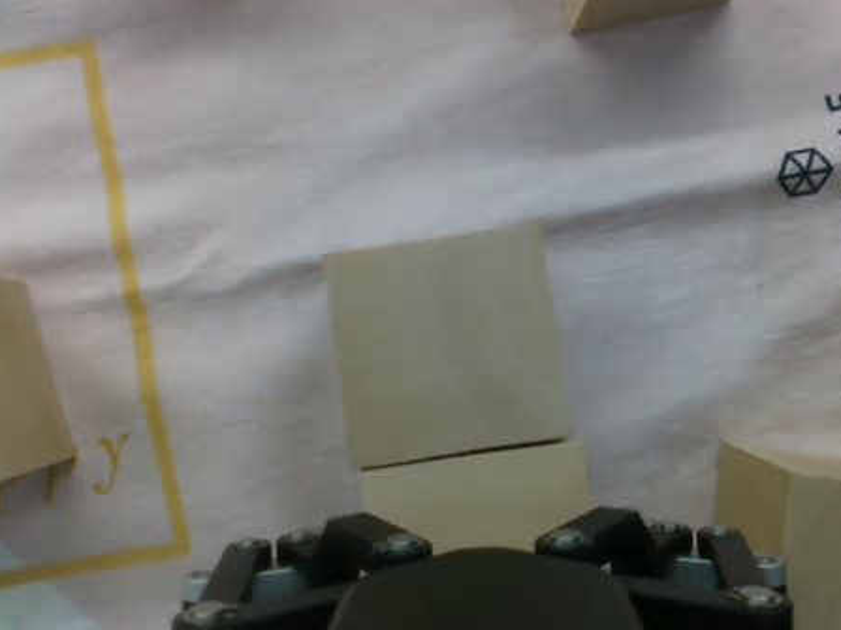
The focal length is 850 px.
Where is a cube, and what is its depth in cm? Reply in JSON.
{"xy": [441, 301], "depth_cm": 22.6}
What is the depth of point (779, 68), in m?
0.294
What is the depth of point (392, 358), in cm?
22.4
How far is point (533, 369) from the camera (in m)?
0.227
